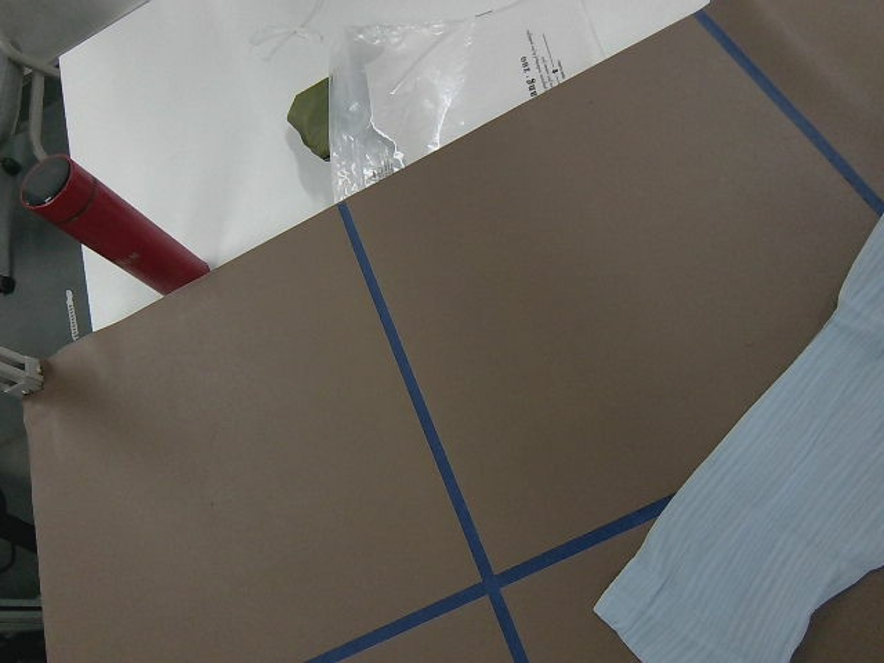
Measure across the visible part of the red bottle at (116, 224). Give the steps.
Real span ~ 6.0 cm
Opposite edges: (97, 251), (130, 205)
Span in pixels = sqrt((130 - 97)**2 + (251 - 205)**2) = 57 px
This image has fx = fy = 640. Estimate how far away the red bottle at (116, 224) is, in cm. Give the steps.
Depth = focal length * real span / span in pixels = 640 * 6.0 / 57 = 67.4 cm
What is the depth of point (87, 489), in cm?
62.2
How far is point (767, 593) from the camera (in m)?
0.43
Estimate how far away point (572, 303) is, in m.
0.55
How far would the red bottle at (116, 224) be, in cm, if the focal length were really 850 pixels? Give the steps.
Depth = focal length * real span / span in pixels = 850 * 6.0 / 57 = 89.5 cm
